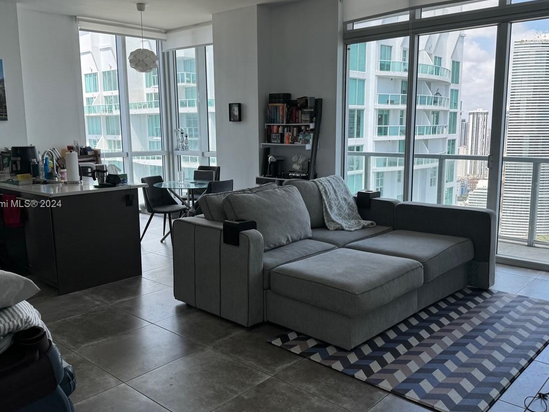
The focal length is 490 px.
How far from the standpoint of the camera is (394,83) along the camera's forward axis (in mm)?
5580

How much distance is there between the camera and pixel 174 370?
285 cm

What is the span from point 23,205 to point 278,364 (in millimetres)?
2781

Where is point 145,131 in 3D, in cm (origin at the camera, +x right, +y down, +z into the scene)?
(-214, -123, 809)

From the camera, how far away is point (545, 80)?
4.58 metres

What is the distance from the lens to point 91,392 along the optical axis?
261cm

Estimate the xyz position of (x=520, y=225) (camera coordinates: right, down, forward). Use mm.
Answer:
(2504, 201, 4956)

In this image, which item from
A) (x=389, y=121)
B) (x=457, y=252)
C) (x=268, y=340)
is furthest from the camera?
(x=389, y=121)

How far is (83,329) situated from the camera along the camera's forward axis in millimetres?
3460

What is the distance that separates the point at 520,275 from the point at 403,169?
1700 millimetres

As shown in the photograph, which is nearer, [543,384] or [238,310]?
[543,384]

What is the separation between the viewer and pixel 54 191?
4062mm

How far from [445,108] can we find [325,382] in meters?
3.58

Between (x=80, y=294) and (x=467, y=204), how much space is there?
12.9 ft

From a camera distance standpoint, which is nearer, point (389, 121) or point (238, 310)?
point (238, 310)

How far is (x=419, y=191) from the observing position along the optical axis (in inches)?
217

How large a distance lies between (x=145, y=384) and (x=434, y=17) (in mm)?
4515

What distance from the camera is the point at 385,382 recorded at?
105 inches

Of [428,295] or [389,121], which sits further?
[389,121]

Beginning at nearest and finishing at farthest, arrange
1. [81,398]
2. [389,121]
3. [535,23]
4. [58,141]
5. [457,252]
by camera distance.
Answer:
[81,398], [457,252], [535,23], [389,121], [58,141]

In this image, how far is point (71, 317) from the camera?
3.68m

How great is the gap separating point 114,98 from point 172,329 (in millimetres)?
5182

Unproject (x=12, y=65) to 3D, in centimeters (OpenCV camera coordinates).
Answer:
(-322, -172, 600)
